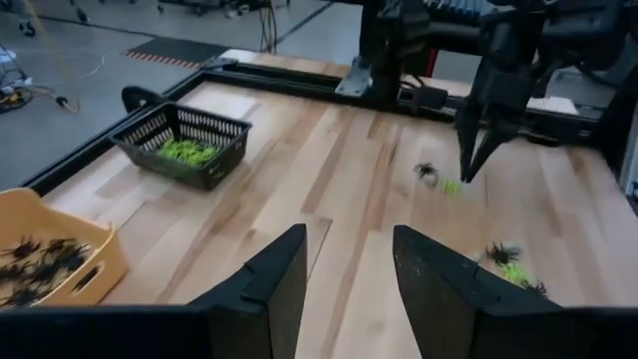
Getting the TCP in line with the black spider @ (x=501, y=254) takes 0.187 m right and 0.139 m down.
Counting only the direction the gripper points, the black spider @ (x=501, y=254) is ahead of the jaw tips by 0.208 m.
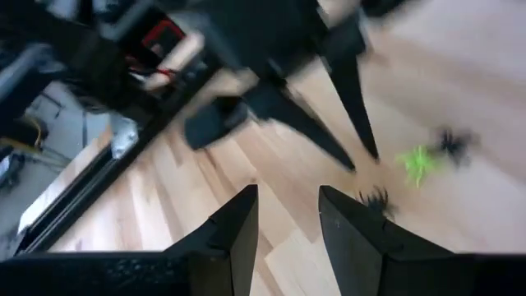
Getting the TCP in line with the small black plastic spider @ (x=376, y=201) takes 0.078 m right and 0.055 m down.
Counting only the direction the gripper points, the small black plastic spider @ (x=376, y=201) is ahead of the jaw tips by 0.087 m.
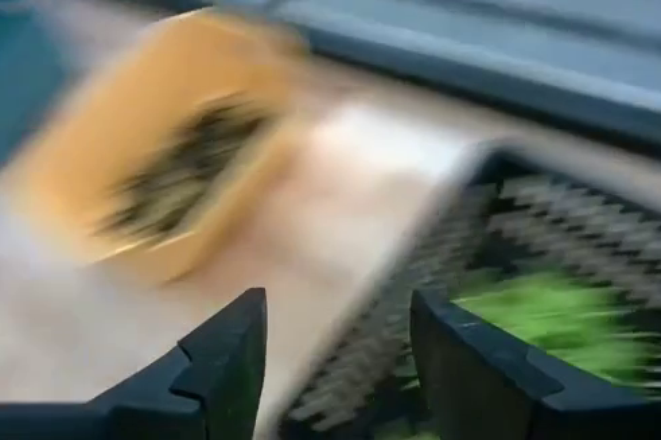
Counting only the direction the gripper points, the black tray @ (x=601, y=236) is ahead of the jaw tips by 0.068 m.
